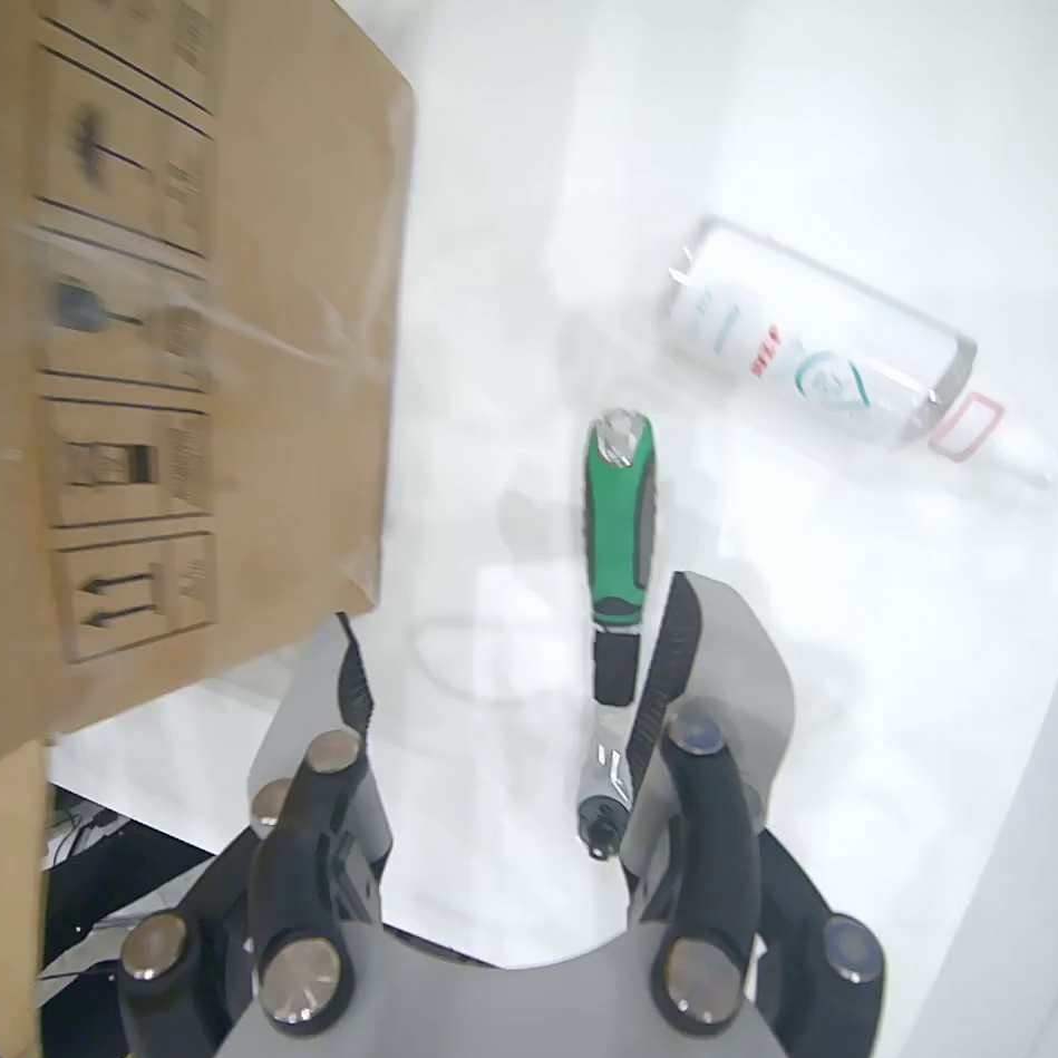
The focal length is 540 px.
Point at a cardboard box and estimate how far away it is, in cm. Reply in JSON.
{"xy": [115, 234], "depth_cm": 12.3}
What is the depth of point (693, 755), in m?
0.08
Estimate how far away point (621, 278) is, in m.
0.21
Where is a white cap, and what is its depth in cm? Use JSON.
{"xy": [982, 430], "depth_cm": 15.8}
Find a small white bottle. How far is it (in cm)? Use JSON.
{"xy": [774, 320], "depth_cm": 16.2}
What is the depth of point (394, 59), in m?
0.22
